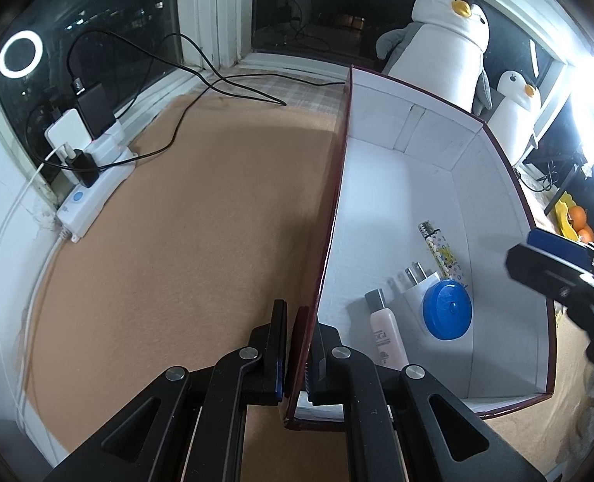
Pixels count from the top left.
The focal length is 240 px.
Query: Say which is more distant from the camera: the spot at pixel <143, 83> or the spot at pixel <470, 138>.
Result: The spot at pixel <143, 83>.
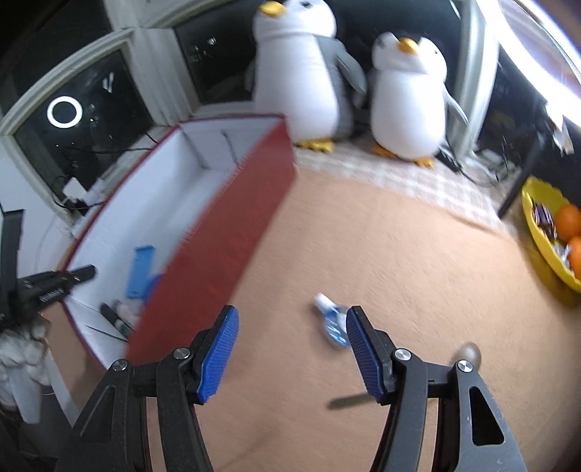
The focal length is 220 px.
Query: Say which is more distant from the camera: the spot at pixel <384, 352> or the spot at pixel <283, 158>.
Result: The spot at pixel <283, 158>.
